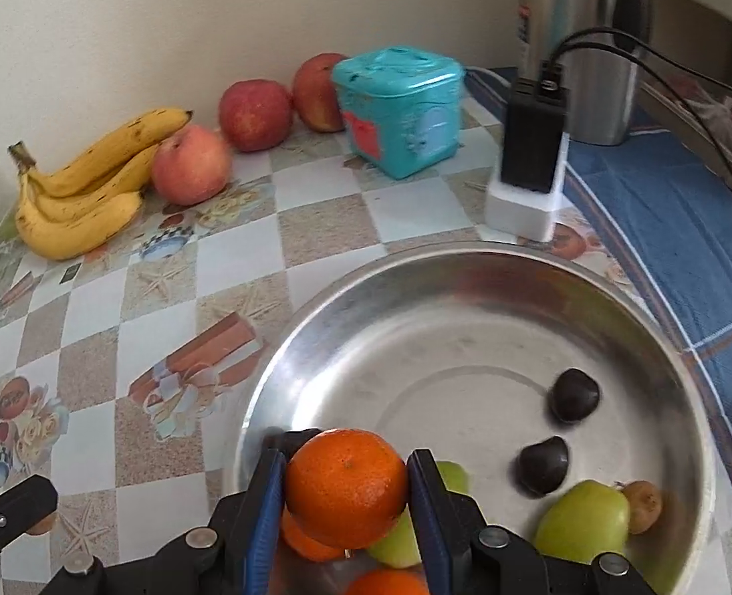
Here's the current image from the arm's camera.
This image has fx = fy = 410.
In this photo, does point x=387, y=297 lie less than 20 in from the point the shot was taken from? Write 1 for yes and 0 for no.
1

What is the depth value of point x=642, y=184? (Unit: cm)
29.1 cm

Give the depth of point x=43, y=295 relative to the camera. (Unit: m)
0.308 m

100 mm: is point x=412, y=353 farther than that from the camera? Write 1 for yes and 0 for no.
1

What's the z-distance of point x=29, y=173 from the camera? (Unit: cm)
31.9 cm

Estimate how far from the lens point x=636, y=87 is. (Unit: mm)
293 mm

